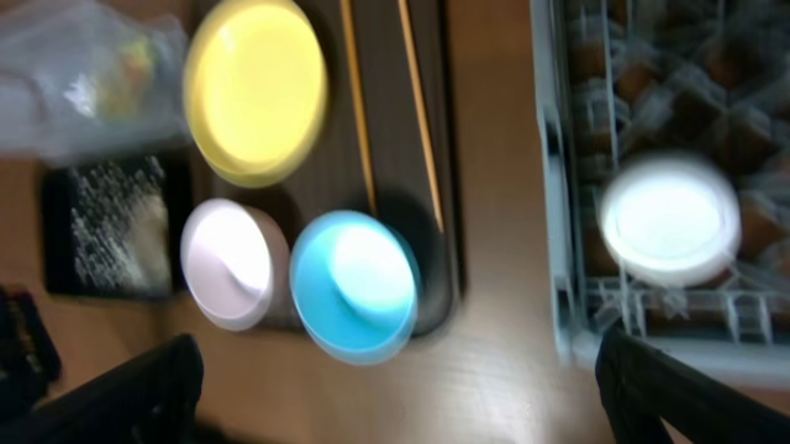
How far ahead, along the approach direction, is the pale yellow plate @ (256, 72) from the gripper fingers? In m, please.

Around 0.37 m

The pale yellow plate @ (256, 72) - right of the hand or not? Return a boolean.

False

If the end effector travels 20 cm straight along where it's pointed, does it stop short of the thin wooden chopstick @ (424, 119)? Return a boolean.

True

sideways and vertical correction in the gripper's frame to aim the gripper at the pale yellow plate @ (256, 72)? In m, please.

Left 0.15 m, up 0.04 m

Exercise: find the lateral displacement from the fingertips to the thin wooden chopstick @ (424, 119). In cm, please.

Right 3 cm

